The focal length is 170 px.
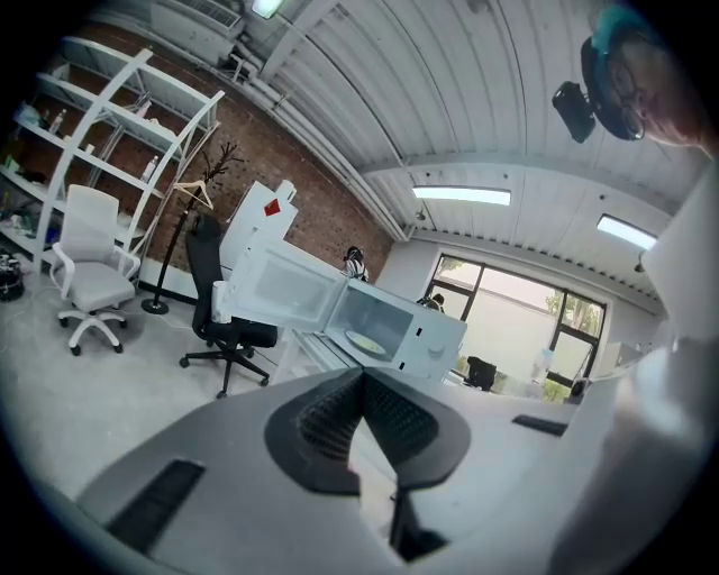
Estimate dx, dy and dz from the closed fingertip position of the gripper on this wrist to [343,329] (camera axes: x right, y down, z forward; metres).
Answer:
(-0.070, 0.109, 0.477)

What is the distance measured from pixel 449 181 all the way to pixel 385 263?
193.3 cm

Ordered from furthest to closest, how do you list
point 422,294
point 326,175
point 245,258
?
1. point 422,294
2. point 326,175
3. point 245,258

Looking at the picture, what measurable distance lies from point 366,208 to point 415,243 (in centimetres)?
116.5

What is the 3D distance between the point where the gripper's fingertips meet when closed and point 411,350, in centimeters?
30.7

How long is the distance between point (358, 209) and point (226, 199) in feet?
6.061

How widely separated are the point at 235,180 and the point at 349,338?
1.922m

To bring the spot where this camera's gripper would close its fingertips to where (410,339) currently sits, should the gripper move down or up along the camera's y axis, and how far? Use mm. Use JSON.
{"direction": "down", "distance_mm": 82}

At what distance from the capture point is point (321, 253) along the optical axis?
91.25 inches

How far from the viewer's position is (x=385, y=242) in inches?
128.08

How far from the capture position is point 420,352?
35.9 cm

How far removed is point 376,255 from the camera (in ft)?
10.344

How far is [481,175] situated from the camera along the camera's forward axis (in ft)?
4.640

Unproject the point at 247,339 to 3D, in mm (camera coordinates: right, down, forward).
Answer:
(-617, 305, 801)

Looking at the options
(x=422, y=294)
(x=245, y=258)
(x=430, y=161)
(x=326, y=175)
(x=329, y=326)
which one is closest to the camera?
(x=245, y=258)

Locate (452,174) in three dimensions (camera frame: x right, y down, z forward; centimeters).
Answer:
(105.0, -126.1, 160.9)

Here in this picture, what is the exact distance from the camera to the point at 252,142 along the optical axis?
4.202 feet

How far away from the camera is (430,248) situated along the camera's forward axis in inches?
116.93

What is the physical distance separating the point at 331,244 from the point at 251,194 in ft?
4.503

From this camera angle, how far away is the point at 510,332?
2091 millimetres

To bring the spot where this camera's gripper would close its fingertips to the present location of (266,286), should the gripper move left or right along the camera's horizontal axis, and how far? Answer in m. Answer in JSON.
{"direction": "left", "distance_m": 0.244}

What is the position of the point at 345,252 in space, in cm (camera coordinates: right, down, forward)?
(-23.9, -50.0, 260.8)

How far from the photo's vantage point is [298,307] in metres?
0.475

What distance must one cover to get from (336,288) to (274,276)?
0.683 feet

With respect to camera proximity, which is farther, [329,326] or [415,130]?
[415,130]

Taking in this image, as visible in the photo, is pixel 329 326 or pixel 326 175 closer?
pixel 329 326

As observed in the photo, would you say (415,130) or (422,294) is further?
(422,294)
